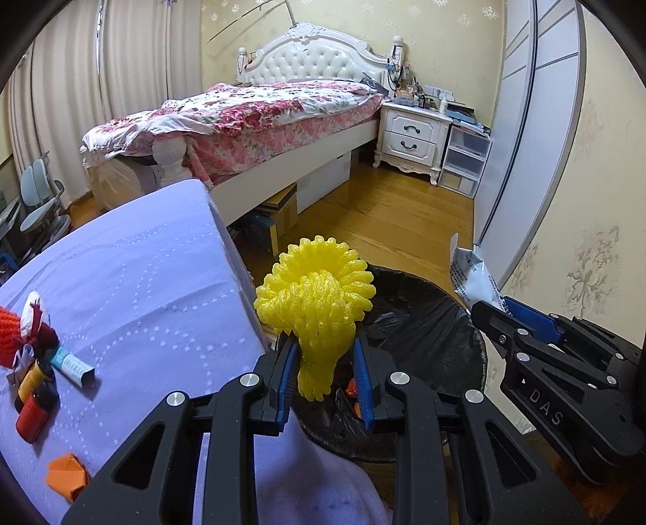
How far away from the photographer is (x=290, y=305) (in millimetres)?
102

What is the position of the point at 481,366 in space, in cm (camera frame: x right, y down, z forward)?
(20.0, 12.1, 25.3)

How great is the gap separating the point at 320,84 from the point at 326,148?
0.719 m

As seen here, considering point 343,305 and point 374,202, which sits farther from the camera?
point 374,202

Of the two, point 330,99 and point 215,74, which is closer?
point 330,99

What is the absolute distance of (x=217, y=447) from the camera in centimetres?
4.6

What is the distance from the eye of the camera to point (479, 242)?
3.766 ft

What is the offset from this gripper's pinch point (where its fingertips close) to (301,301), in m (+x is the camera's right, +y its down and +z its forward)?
(-0.009, -0.023, -0.029)

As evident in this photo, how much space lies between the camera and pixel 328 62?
1680 millimetres

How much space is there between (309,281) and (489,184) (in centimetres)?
156.1

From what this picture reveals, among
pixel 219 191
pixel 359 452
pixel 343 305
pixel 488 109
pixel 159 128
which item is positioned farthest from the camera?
pixel 488 109

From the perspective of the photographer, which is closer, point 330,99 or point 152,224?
point 152,224

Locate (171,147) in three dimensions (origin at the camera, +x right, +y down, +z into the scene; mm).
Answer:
(-374, -305, 464)

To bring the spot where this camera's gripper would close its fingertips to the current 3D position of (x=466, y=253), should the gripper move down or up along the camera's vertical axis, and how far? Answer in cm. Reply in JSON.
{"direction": "up", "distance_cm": 4.7}

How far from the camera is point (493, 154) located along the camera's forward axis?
47.30 inches

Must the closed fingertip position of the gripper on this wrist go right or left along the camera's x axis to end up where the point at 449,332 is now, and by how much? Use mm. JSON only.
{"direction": "right", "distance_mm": 180}

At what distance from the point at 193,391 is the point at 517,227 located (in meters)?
0.936

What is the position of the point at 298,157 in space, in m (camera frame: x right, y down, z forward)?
(-0.115, -0.512, 1.020)

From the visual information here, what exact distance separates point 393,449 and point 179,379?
0.762ft

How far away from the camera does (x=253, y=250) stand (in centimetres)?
108.3

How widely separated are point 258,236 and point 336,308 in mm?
1004

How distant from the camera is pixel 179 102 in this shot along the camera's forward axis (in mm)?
1368

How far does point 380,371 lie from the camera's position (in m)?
0.082

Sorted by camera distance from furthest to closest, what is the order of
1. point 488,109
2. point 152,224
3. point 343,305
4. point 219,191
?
point 488,109 > point 219,191 > point 152,224 > point 343,305

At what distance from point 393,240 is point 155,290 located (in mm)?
1148

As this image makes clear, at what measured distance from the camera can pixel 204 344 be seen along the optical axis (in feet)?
0.459

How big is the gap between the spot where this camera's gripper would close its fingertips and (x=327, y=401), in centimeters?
22.7
